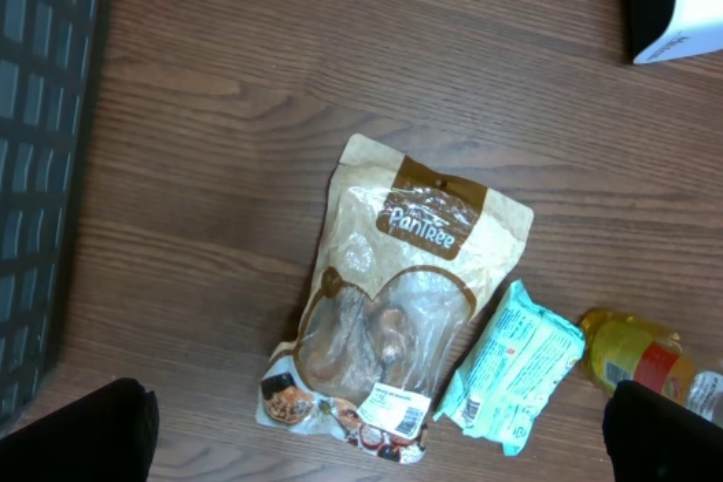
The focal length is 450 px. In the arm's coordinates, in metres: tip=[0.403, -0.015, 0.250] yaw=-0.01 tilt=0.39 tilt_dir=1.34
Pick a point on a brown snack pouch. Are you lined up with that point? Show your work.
Brown snack pouch: at (425, 234)
Where the gripper would land: (335, 269)
Gap right in the image ≈ 0.068 m
Gap up in the image ≈ 0.026 m
Image right, in the arm's axes = (cos(yaw), sin(yaw)) = (cos(-0.01), sin(-0.01)) = (1.000, -0.010)
Image up, in the arm's axes = (-sin(yaw), cos(yaw)) = (0.010, 1.000)
Move = gap right * image right + gap up * image up = 0.068 * (1.000, -0.010) + 0.026 * (0.010, 1.000) = (0.068, 0.025) m
Goal = tip + move = (0.403, -0.015) + (0.068, 0.025) = (0.471, 0.010) m
Length of the move = sqrt(0.068^2 + 0.025^2) = 0.072 m
Lined up (within 0.02 m)? 0.072 >= 0.02, so no
